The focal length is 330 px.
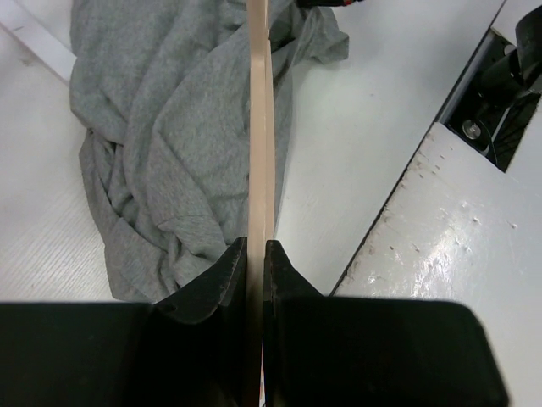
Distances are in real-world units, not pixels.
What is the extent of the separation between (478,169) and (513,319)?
20.6 centimetres

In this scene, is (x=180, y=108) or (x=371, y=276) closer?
(x=180, y=108)

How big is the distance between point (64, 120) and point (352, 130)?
34.7 centimetres

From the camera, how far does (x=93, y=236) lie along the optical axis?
35.1 cm

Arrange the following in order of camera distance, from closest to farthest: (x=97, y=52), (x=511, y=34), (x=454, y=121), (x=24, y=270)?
(x=24, y=270), (x=97, y=52), (x=454, y=121), (x=511, y=34)

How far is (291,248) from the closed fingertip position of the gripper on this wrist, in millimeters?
247

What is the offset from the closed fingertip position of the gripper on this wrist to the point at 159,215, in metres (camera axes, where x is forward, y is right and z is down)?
(0.156, -0.094, -0.010)

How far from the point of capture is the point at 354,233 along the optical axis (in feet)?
1.35

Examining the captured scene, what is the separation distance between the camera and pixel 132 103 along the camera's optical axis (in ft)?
1.12

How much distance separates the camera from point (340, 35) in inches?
16.71

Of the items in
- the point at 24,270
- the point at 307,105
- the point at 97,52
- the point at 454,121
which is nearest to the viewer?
the point at 24,270

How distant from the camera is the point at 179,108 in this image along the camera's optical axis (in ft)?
1.12

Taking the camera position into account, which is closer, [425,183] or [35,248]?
[35,248]

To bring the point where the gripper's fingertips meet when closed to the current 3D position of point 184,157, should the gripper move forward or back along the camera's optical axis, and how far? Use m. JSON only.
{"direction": "forward", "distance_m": 0.179}

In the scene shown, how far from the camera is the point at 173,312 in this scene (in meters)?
0.07

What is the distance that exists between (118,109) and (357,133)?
0.29m

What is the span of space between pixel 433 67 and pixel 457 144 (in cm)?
12.1

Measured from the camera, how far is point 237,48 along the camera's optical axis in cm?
37.6

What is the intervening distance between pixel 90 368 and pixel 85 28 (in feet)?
1.46

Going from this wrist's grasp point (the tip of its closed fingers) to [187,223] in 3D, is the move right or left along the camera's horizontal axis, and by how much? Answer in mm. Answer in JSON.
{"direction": "left", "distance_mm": 69}

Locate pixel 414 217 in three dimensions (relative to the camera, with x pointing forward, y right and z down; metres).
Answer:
(0.430, 0.191, 0.012)

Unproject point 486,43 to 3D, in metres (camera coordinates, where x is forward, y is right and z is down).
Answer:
(0.507, 0.339, -0.256)

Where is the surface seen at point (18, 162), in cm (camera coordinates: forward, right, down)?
(35.0, -26.7, -4.9)

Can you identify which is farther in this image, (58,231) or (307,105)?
(307,105)

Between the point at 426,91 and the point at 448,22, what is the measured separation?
13.4 cm

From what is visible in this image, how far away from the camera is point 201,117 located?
13.33 inches

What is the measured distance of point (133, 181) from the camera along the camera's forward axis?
32.8 cm
